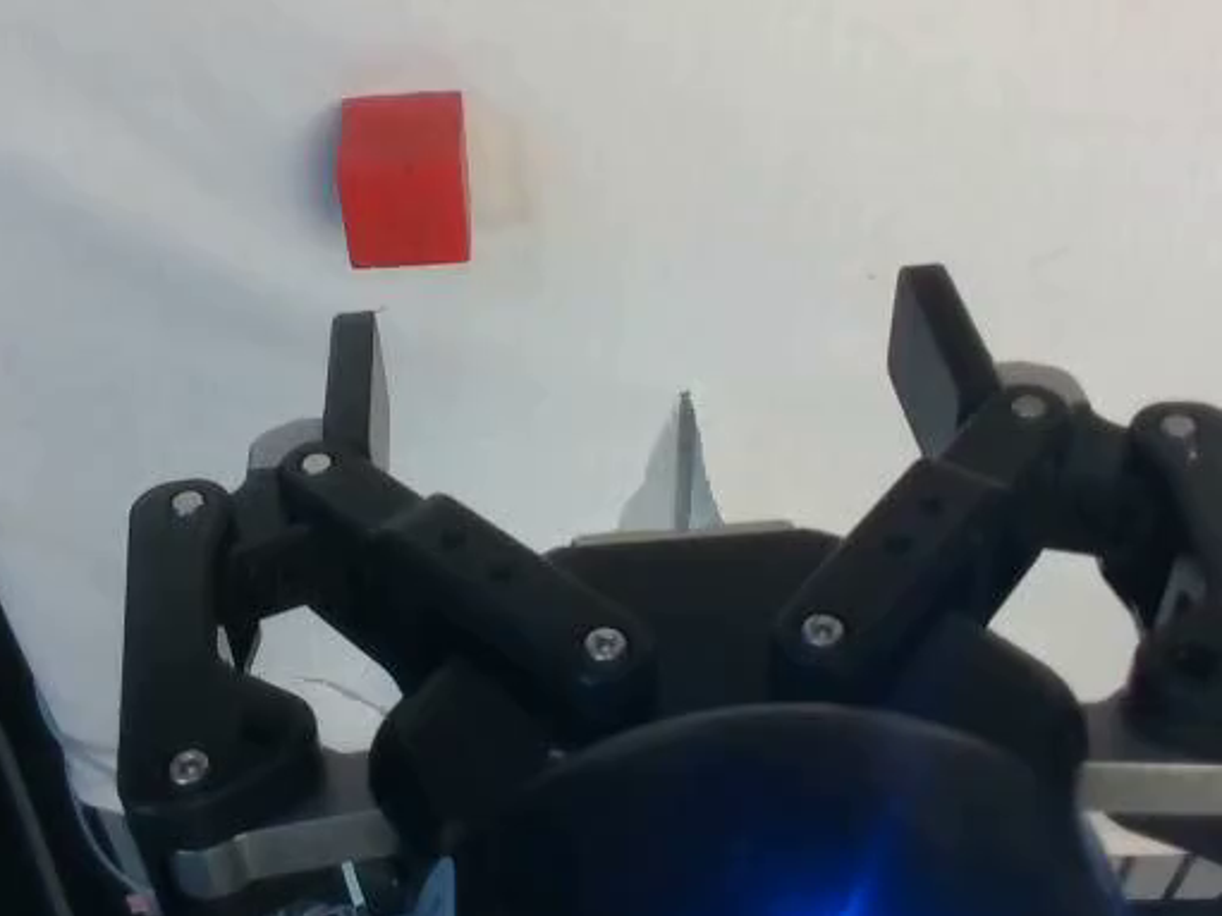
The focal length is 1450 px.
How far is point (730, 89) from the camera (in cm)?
58.5
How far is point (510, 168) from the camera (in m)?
0.613
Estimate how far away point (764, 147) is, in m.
0.603
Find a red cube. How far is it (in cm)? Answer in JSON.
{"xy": [400, 168], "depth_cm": 55.5}
